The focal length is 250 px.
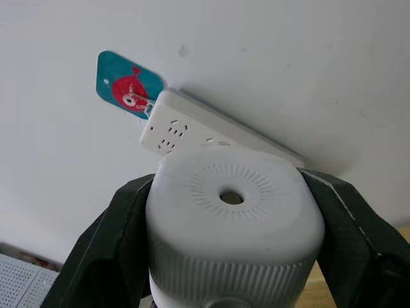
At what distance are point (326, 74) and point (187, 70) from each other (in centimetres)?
12.7

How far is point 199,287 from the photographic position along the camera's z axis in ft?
0.215

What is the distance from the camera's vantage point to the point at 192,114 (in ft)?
0.817

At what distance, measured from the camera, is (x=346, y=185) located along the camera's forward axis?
0.073m

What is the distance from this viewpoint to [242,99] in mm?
255

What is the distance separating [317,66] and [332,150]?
0.103 m

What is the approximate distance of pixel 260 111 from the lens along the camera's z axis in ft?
0.856

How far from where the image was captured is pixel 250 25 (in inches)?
7.84

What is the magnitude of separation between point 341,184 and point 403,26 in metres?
0.169

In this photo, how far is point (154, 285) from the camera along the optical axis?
7.6cm

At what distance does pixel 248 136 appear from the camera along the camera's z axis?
25.8 centimetres

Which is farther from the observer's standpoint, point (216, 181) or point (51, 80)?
point (51, 80)

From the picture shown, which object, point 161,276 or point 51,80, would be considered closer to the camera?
point 161,276

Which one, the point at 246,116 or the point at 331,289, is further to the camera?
the point at 246,116

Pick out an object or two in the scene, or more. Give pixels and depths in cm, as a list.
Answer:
- white mosquito repellent heater [234, 211]: 7.5 cm

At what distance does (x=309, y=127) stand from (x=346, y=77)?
2.47 inches

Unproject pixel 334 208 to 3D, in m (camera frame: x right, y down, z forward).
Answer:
(0.037, 0.015, 0.070)

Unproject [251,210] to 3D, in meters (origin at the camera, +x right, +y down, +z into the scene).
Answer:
(0.014, 0.017, 0.075)
